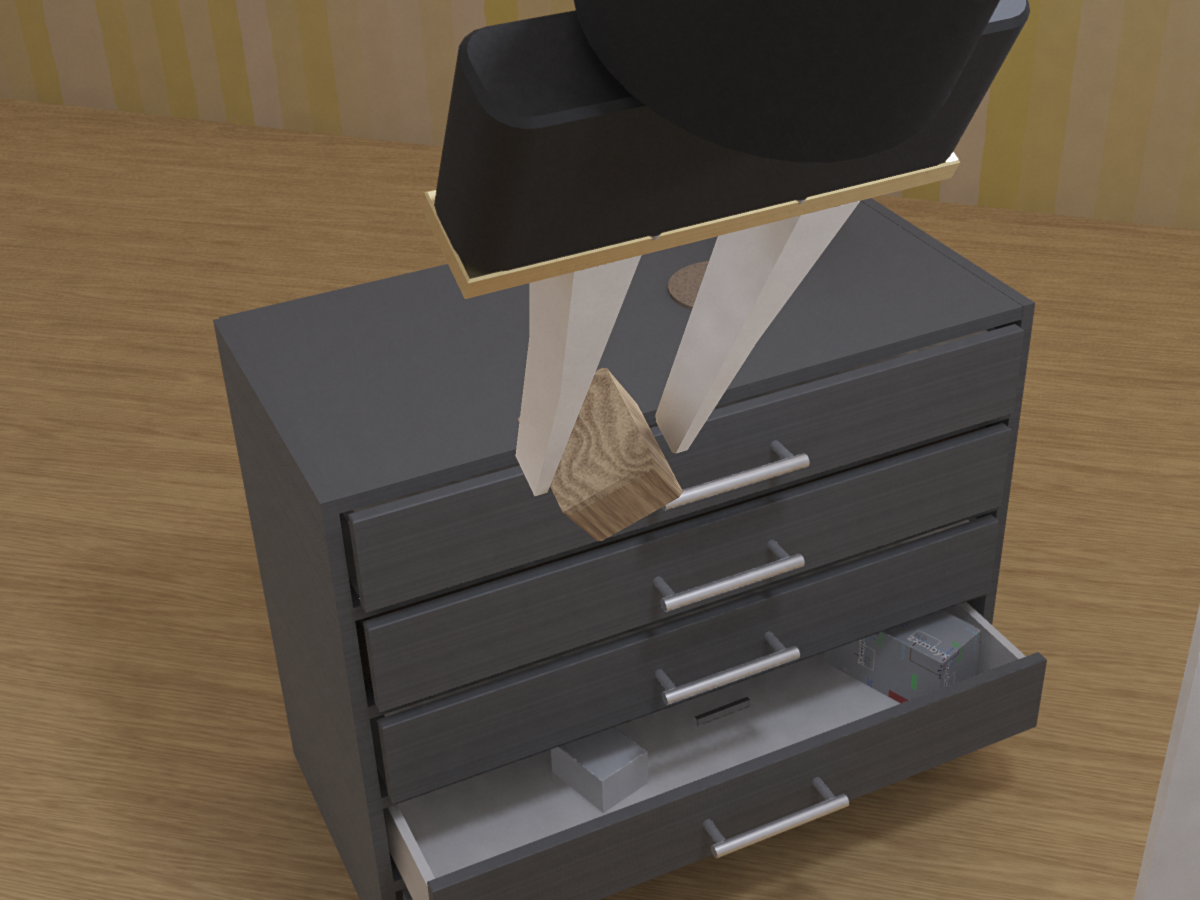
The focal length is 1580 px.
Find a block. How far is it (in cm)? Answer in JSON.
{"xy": [611, 463], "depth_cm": 39.8}
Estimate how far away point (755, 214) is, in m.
0.32
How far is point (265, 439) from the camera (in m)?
1.24
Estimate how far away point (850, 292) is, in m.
1.34
